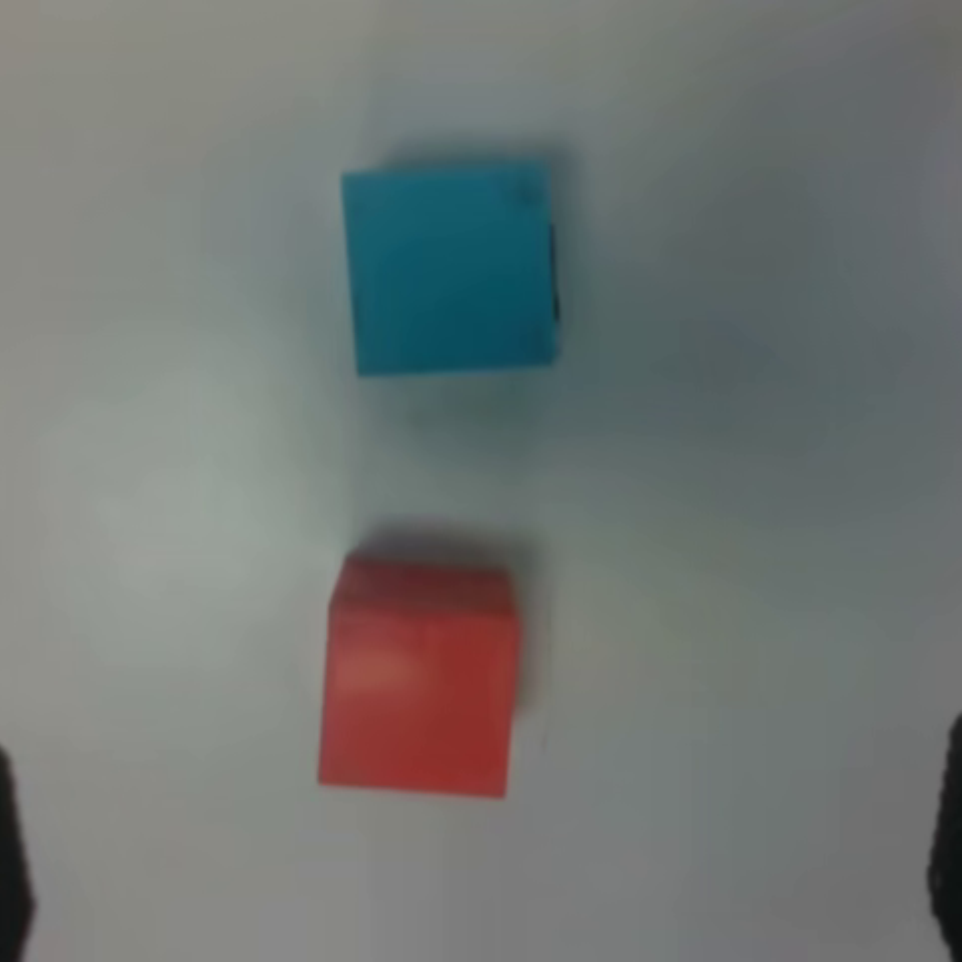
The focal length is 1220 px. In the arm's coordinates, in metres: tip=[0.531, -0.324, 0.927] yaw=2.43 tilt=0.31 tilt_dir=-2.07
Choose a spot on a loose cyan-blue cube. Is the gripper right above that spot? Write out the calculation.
Loose cyan-blue cube: at (451, 267)
Going straight down, the gripper lands at: (460, 541)
Gap right in the image ≈ -0.002 m
Gap up in the image ≈ 0.060 m
Image right, in the arm's axes = (cos(yaw), sin(yaw)) = (cos(2.43), sin(2.43)) = (-0.757, 0.653)
Image up, in the arm's axes = (-sin(yaw), cos(yaw)) = (-0.653, -0.757)
Move = gap right × image right + gap up × image up = -0.002 × (-0.757, 0.653) + 0.060 × (-0.653, -0.757) = (-0.038, -0.047) m
Target = tip + move = (0.531, -0.324) + (-0.038, -0.047) = (0.493, -0.371) m
Distance to move = √((-0.038)² + (-0.047)²) = 0.060 m
Lined up (within 0.02 m)? 0.060 ≥ 0.02, so no
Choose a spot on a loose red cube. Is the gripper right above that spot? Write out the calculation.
Loose red cube: at (417, 678)
Going straight down, the gripper lands at: (460, 541)
Gap right in the image ≈ -0.008 m
Gap up in the image ≈ -0.024 m
Image right, in the arm's axes = (cos(yaw), sin(yaw)) = (cos(2.43), sin(2.43)) = (-0.757, 0.653)
Image up, in the arm's axes = (-sin(yaw), cos(yaw)) = (-0.653, -0.757)
Move = gap right × image right + gap up × image up = -0.008 × (-0.757, 0.653) + (-0.024) × (-0.653, -0.757) = (0.022, 0.013) m
Target = tip + move = (0.531, -0.324) + (0.022, 0.013) = (0.553, -0.311) m
Distance to move = √(0.022² + 0.013²) = 0.026 m
Lined up (within 0.02 m)? 0.026 ≥ 0.02, so no
